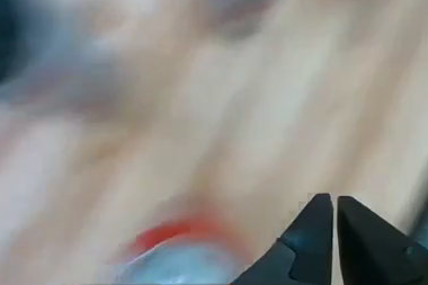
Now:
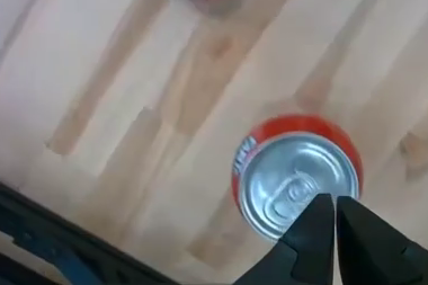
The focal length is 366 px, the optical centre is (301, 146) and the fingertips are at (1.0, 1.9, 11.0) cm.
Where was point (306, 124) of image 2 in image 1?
[192, 224]
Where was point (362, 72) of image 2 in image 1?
[246, 163]
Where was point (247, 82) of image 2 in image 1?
[129, 185]
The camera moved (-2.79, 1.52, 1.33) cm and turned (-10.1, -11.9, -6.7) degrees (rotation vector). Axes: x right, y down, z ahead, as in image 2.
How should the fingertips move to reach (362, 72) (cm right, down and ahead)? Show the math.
Match in image 1: (246, 163)
Lens distortion: small
Without the rotation = (246, 163) rotated by (10.1, 11.9, 6.7) degrees = (325, 96)
Disparity in x = 325 - 362 = -37 px
Pixels from centre = 325 - 301 = 24 px
Depth = (focal length × move right - pixels from centre × move ahead) / disparity = (366 × (-2.79) - 24 × 1.33) / (-37) = (-1021.14 - 31.92) / (-37) = -1053.06 / (-37) = 28.5 cm
Right of the camera = (x - centre x) × depth / focal length = (362 - 301) × 28.5 / 366 = 4.8 cm
Down from the camera = (y - centre y) × depth / focal length = (72 - 146) × 28.5 / 366 = -5.8 cm
Offset = (right, down, depth) - fingertips = (4.8, -5.8, 28.5) - (1.0, 1.9, 11.0) = (3.8, -7.7, 17.5) cm
Between the fingers? no
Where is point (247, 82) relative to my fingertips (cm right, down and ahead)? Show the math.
Match in image 1: (129, 185)
Lens distortion: small
Without the rotation = (129, 185) rotated by (10.1, 11.9, 6.7) degrees = (215, 105)
Disparity in x = 215 - 247 = -32 px
Pixels from centre = 215 - 301 = -86 px
Depth = (focal length × move right - pixels from centre × move ahead) / disparity = (366 × (-2.79) - (-86) × 1.33) / (-32) = (-1021.14 - (-114.38)) / (-32) = -906.76 / (-32) = 28.3 cm
Right of the camera = (x - centre x) × depth / focal length = (247 - 301) × 28.3 / 366 = -4.2 cm
Down from the camera = (y - centre y) × depth / focal length = (82 - 146) × 28.3 / 366 = -4.9 cm
Offset = (right, down, depth) - fingertips = (-4.2, -4.9, 28.3) - (1.0, 1.9, 11.0) = (-5.2, -6.8, 17.3) cm
Between the fingers? no
